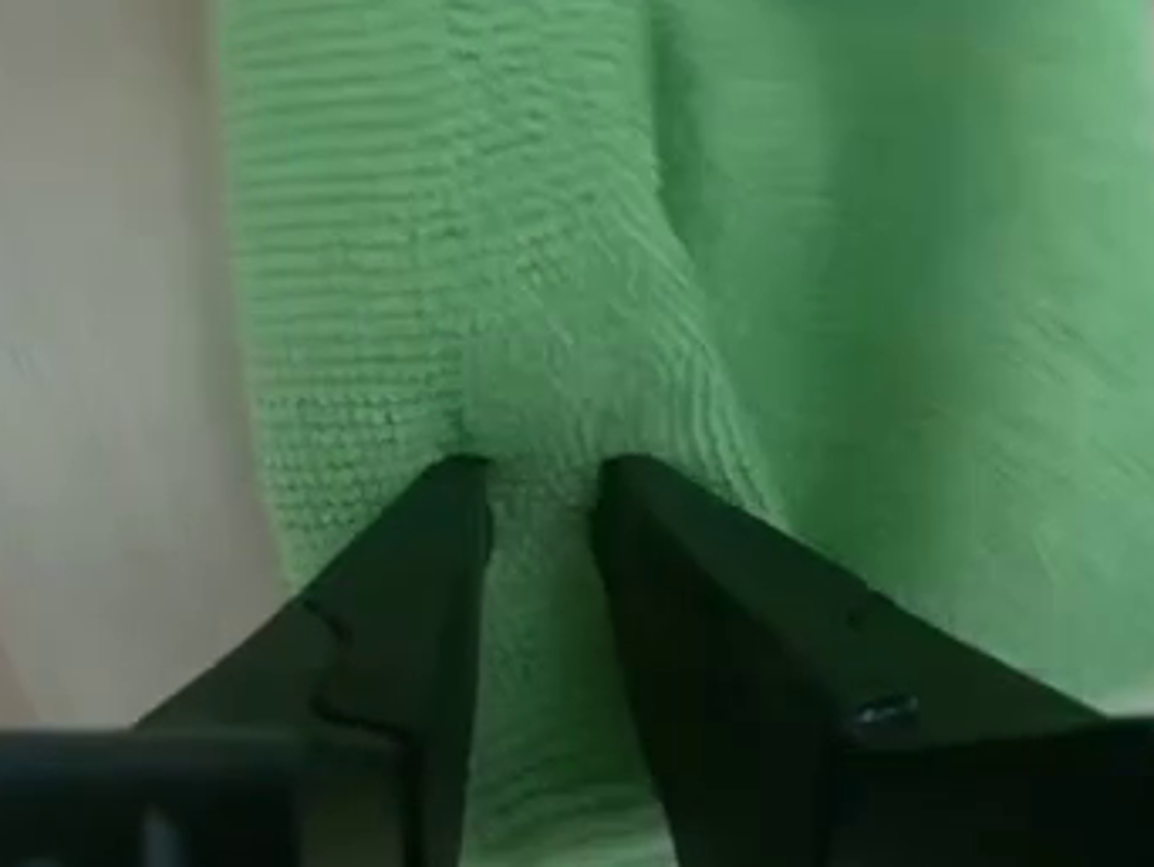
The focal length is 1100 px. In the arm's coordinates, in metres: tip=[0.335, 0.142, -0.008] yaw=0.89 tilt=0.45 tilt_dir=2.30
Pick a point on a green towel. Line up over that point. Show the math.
Green towel: at (531, 413)
Spot straight below the gripper: (546, 494)
Offset right in the image ≈ -0.002 m
Offset up in the image ≈ 0.009 m
Image right, in the arm's axes = (cos(yaw), sin(yaw)) = (cos(0.89), sin(0.89)) = (0.629, 0.777)
Image up, in the arm's axes = (-sin(yaw), cos(yaw)) = (-0.777, 0.629)
Move = offset right × image right + offset up × image up = -0.002 × (0.629, 0.777) + 0.009 × (-0.777, 0.629) = (-0.008, 0.004) m
Goal = tip + move = (0.335, 0.142) + (-0.008, 0.004) = (0.327, 0.146) m
Distance to move = √((-0.008)² + 0.004²) = 0.009 m
Lined up to begin with (within 0.02 m)? 0.009 < 0.02, so yes
